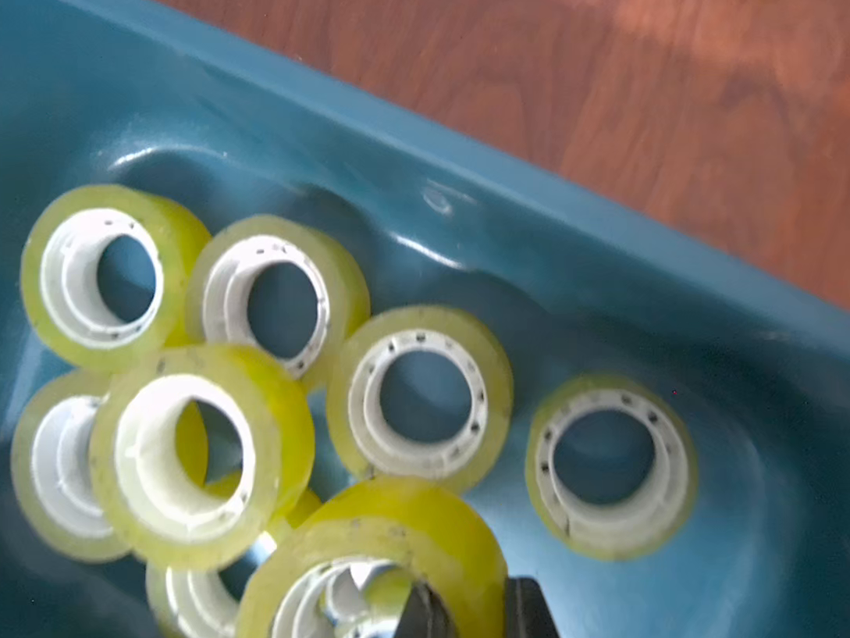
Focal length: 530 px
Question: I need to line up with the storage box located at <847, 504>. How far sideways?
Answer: 0.081 m to the right

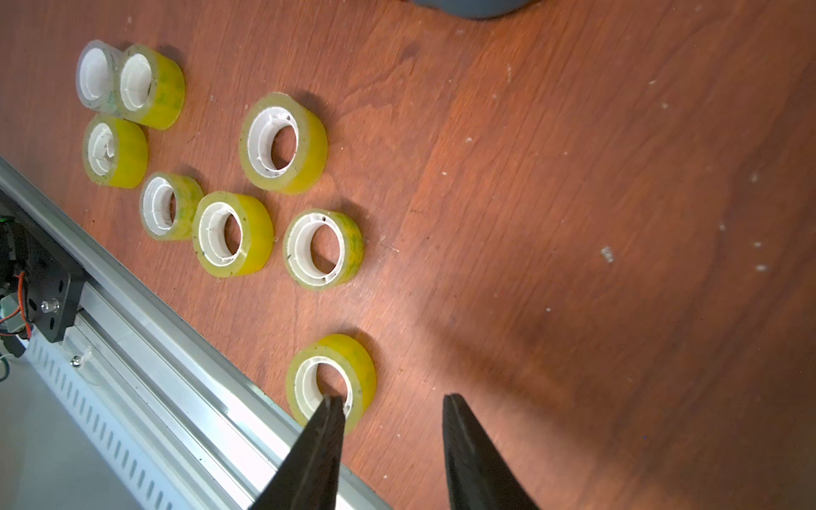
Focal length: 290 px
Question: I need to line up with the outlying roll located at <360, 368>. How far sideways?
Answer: 0.021 m to the left

